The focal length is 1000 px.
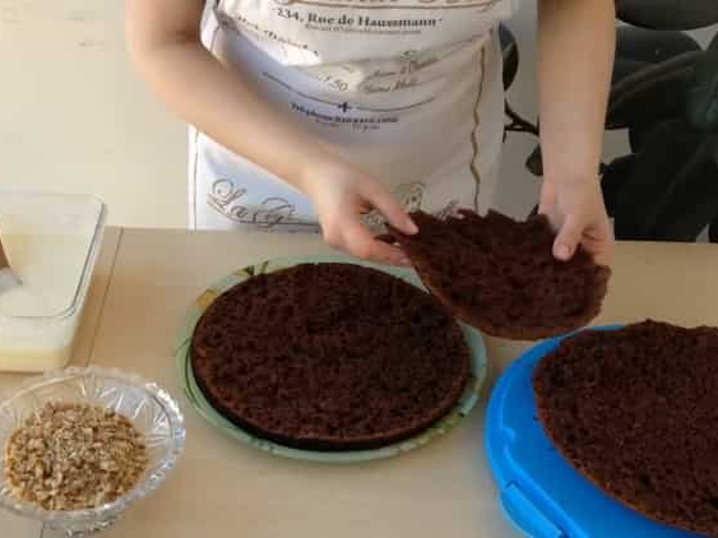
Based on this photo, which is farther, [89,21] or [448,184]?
[89,21]

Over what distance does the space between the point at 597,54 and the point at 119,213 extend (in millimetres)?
971

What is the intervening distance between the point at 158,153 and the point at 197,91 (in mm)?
733

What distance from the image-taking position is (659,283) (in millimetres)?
1116

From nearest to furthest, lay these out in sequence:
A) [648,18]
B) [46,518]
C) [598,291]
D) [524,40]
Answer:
[46,518]
[598,291]
[648,18]
[524,40]

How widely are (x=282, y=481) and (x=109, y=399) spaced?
18 centimetres

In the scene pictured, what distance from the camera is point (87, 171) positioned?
5.58 ft

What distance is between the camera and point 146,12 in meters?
0.98

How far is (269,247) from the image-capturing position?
3.66 ft

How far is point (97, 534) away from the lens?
79cm

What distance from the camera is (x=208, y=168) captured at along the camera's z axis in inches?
47.4

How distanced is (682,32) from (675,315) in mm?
677

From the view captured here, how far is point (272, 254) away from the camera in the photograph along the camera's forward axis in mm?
1105

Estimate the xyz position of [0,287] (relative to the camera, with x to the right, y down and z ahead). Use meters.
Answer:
(-0.35, 0.02, 0.96)

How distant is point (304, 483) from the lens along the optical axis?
2.77ft

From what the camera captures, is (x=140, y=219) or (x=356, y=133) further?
(x=140, y=219)

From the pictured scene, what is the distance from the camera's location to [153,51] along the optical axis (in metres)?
0.99

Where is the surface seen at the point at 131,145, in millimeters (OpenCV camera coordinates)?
(-383, -208, 1680)

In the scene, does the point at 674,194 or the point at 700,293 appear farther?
the point at 674,194

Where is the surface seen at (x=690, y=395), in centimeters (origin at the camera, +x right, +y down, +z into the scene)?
(29, 11, 90)

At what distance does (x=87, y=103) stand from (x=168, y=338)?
77 centimetres

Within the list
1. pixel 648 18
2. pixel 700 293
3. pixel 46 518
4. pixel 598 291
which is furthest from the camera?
pixel 648 18

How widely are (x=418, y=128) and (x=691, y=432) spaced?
0.48 metres
